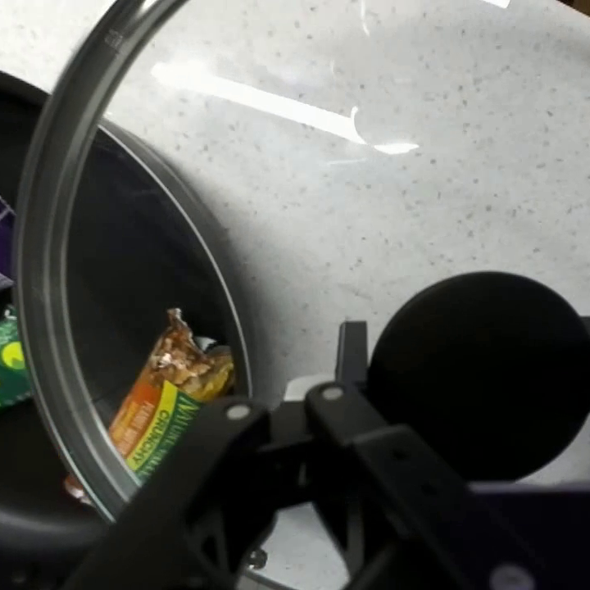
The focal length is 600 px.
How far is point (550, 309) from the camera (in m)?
0.149
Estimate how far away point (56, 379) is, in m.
0.214
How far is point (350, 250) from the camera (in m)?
0.300
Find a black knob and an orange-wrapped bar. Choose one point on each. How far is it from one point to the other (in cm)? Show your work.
Black knob: at (481, 389), depth ≈ 14.8 cm
Orange-wrapped bar: at (169, 397), depth ≈ 29.8 cm
Gap across the image ≈ 12.9 cm
Depth gap = 29.8 − 14.8 = 15.0 cm
Total distance = √(gap across the image² + depth gap²) = √(12.9² + 15.0²) = 19.8 cm
